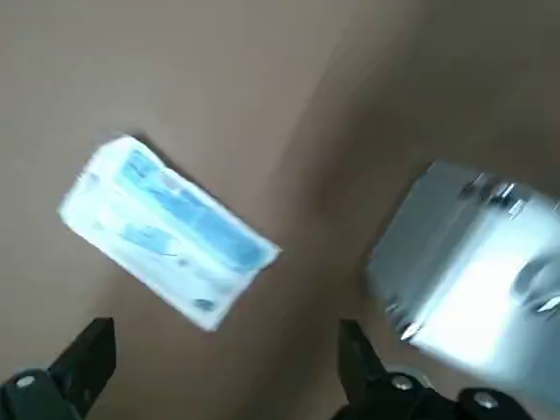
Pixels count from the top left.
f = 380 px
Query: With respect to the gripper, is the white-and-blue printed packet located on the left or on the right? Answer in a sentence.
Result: To reach the white-and-blue printed packet, the hand has to go left.
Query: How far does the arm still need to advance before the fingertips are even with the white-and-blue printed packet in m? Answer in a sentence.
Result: Moving straight along its axis, the tool tip reaches the level of the white-and-blue printed packet after 0.305 meters.
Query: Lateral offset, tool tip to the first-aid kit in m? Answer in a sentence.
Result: Taken left-right from the claw, the first-aid kit is located 0.187 meters right.
